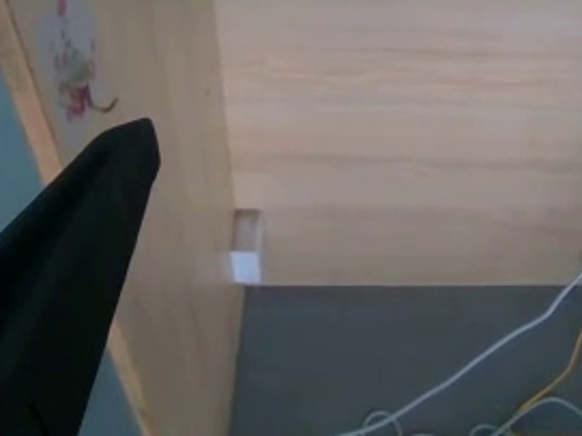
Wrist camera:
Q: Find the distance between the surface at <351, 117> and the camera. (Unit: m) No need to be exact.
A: 0.98 m.
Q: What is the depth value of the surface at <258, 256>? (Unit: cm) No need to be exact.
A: 111 cm.
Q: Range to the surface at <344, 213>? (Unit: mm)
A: 1139 mm.
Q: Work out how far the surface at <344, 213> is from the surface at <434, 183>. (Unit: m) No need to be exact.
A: 0.15 m.
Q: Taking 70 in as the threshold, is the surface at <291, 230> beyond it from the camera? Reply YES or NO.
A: NO.
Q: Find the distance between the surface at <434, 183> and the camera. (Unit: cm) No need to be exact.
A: 108 cm.
